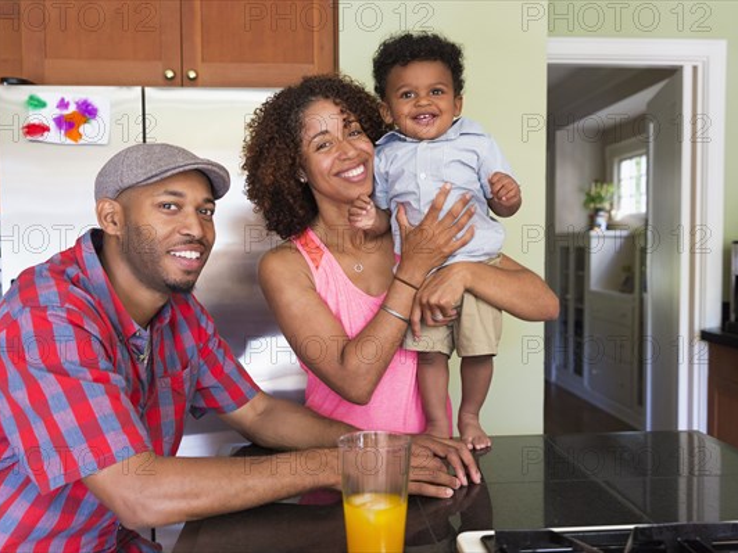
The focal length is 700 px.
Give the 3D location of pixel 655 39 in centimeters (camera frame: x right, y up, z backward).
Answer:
(126, 105, -308)

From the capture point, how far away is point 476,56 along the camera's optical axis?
7.30ft

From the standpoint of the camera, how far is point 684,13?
3099 millimetres

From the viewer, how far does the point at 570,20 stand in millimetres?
3028

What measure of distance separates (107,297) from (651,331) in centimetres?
311

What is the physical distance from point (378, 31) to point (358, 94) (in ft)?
2.69

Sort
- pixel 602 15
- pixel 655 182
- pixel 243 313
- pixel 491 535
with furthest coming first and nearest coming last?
pixel 655 182, pixel 602 15, pixel 243 313, pixel 491 535

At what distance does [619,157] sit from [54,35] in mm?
5355

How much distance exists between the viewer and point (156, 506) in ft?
3.00

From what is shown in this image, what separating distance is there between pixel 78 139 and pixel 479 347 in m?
1.39

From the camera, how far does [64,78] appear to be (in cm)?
224

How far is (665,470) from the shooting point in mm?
1089

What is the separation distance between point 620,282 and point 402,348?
4.70 meters

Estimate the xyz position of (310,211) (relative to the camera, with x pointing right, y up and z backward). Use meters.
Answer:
(-0.13, 0.14, -1.52)

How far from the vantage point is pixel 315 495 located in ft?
3.24

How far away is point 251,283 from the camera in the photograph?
2.18 metres

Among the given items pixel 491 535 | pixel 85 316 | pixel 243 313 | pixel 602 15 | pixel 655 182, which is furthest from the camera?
pixel 655 182

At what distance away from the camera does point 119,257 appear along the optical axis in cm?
119

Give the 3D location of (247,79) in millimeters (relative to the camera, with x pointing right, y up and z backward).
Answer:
(-391, 635, -2270)

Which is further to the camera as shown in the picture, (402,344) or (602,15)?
(602,15)

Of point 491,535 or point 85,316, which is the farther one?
point 85,316

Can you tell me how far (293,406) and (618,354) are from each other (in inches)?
175

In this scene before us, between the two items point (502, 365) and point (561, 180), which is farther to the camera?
point (561, 180)
